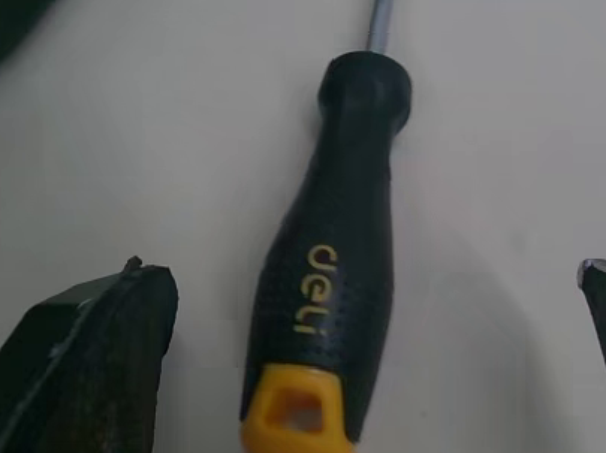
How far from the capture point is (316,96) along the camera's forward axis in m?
0.14

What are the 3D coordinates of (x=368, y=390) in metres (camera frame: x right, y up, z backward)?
(0.011, -0.027, -0.095)

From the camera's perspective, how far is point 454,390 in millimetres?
105

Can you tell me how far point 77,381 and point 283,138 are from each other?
80 mm

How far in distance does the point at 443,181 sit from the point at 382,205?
23mm

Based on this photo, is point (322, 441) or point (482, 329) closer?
point (322, 441)

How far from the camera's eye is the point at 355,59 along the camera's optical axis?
12.3 cm

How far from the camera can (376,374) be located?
3.86 inches

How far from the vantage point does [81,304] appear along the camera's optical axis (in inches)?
2.72

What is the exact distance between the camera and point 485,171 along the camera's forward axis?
125mm

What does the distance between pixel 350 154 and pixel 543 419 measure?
0.195 feet

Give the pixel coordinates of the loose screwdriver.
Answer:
[311,293]

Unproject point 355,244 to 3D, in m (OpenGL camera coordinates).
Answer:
(0.009, -0.003, -0.101)

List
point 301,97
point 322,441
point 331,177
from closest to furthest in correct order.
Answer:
point 322,441
point 331,177
point 301,97

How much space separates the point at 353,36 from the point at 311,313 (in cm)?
7.6

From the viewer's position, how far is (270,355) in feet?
0.30

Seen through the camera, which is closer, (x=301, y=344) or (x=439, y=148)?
(x=301, y=344)

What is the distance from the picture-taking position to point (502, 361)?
106mm
